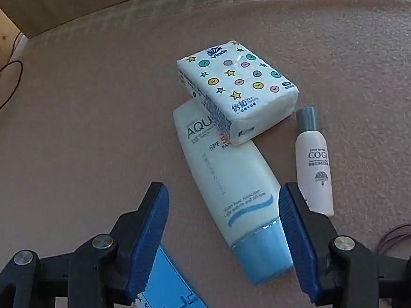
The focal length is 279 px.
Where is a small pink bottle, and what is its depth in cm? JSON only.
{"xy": [313, 165], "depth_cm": 15.3}
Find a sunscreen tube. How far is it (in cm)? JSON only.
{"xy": [231, 188], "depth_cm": 15.9}
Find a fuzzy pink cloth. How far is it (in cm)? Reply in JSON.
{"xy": [85, 119], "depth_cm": 28.1}
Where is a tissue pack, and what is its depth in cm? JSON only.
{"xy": [237, 87], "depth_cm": 16.9}
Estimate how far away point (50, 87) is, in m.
0.35
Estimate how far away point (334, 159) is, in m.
0.17
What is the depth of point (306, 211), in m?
0.09
